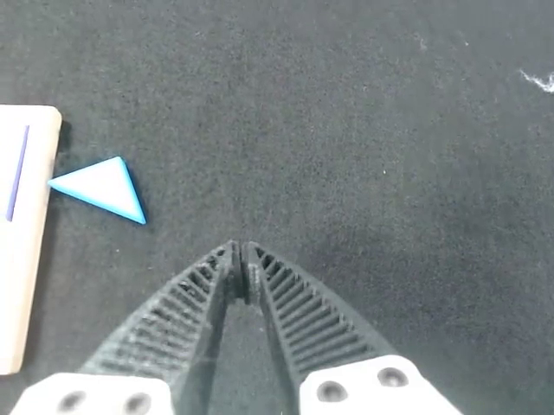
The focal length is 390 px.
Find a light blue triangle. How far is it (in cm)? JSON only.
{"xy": [102, 187], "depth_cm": 18.0}
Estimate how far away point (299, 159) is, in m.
0.20
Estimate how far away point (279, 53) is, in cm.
21.9
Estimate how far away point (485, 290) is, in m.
0.18
